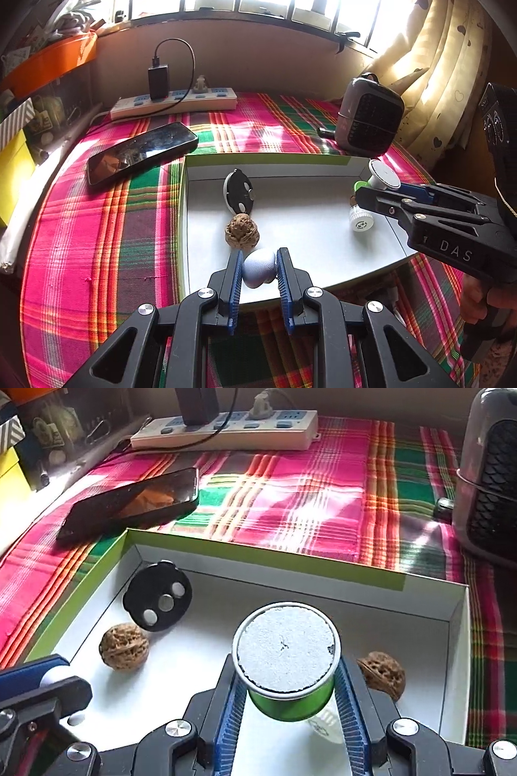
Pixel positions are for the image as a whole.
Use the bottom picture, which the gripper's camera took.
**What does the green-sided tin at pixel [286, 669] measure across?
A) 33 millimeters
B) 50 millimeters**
A)

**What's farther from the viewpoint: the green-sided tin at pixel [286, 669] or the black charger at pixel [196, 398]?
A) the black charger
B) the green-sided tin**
A)

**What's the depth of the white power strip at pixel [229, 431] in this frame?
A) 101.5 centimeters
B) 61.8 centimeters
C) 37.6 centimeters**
C)

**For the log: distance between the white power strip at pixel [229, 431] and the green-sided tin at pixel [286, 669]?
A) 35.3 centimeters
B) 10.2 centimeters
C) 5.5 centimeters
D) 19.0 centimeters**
A)

